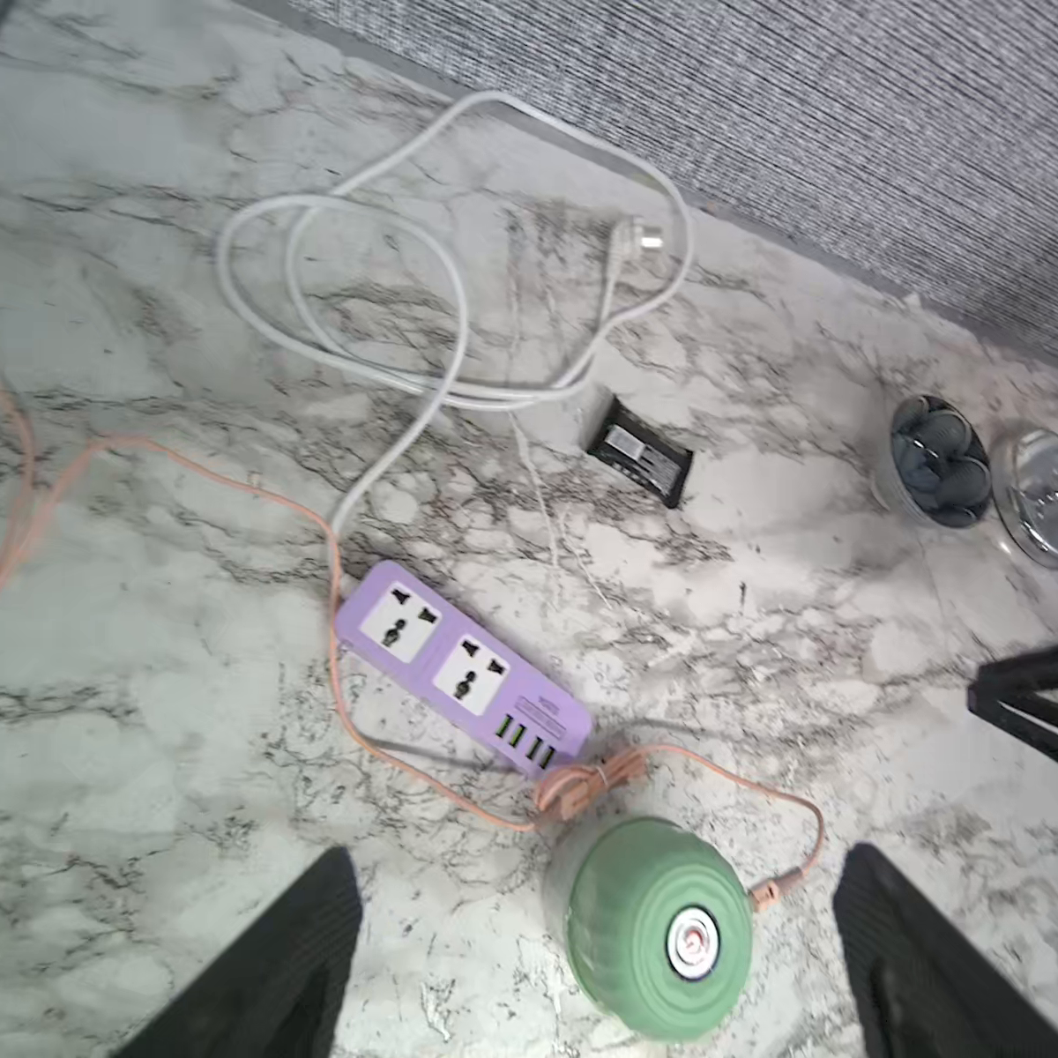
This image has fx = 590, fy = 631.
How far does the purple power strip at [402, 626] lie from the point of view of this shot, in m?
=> It's roughly 0.332 m from the lens.
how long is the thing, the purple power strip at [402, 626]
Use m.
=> Around 0.154 m, longest side.
